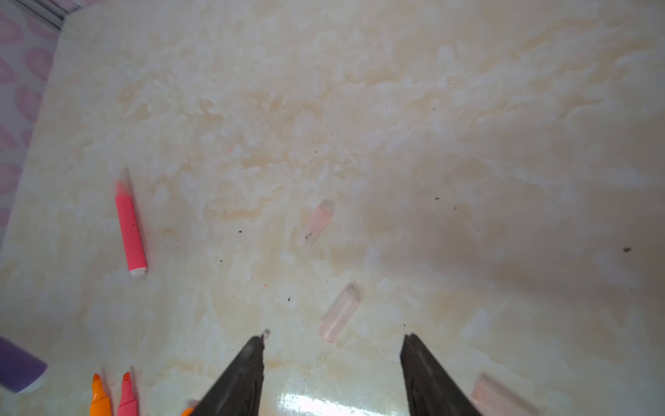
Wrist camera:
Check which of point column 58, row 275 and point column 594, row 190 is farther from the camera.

Point column 58, row 275 is deeper.

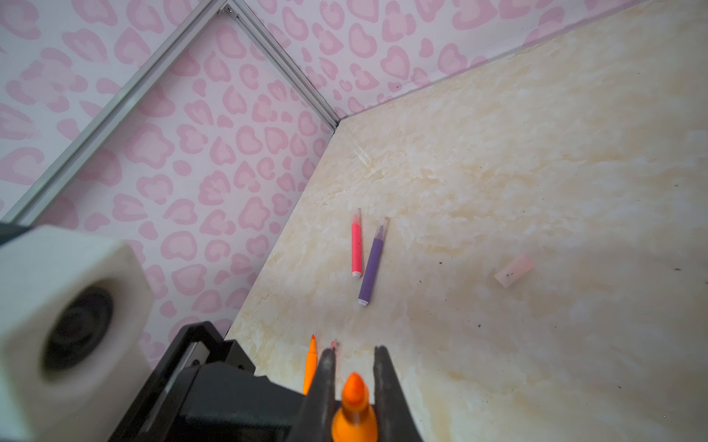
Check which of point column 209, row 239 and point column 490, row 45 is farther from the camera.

Point column 209, row 239 is deeper.

